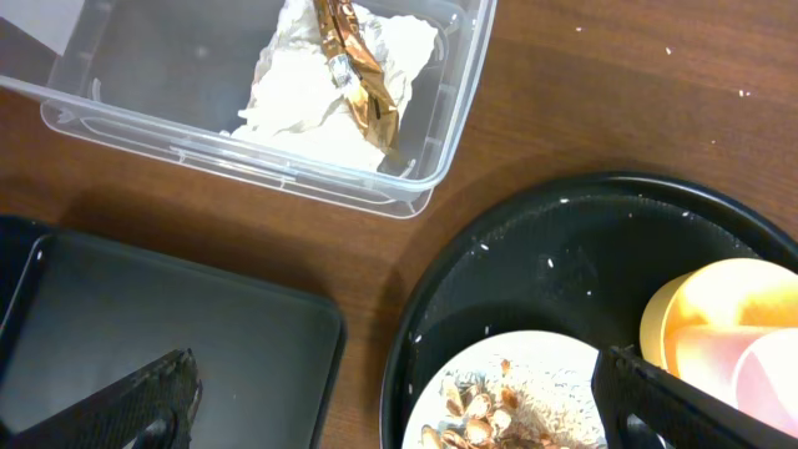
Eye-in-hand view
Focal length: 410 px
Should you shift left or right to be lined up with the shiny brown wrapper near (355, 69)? left
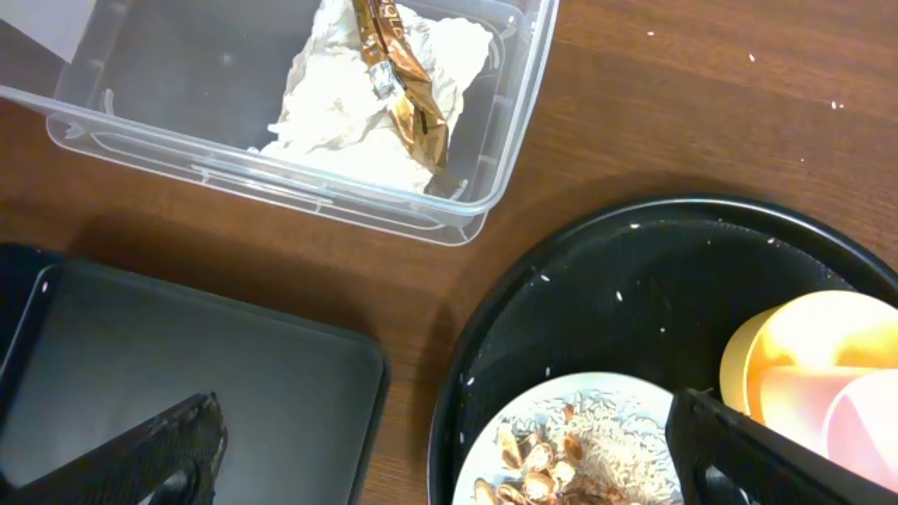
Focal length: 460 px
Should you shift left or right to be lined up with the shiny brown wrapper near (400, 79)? left
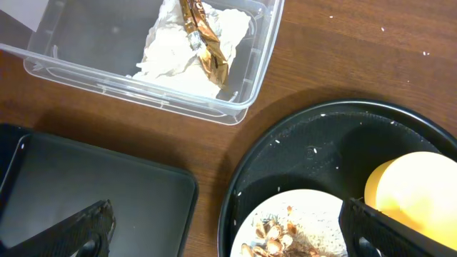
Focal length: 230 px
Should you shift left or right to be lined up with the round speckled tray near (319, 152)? right
